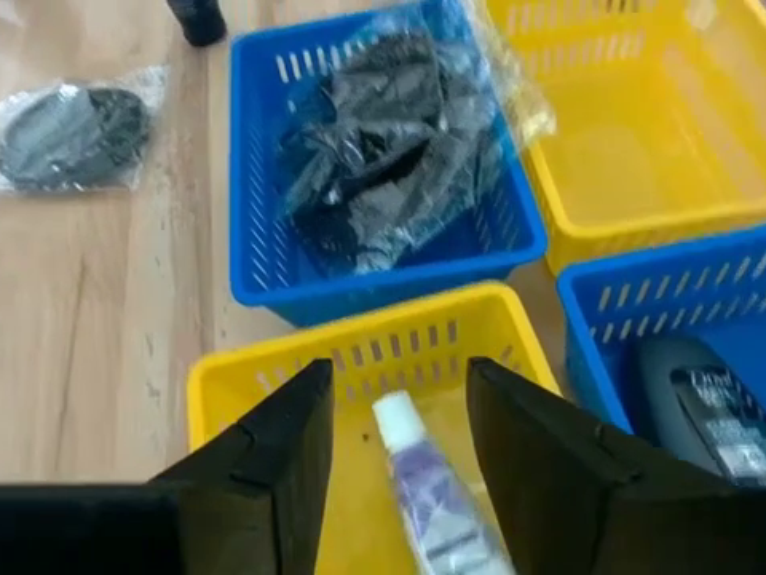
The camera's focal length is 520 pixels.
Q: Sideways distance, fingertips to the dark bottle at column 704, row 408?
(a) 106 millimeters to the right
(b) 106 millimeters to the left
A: a
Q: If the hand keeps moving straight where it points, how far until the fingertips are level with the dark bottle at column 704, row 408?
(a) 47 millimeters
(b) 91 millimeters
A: a
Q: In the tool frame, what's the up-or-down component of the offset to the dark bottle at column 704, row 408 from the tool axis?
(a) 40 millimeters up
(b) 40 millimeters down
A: b
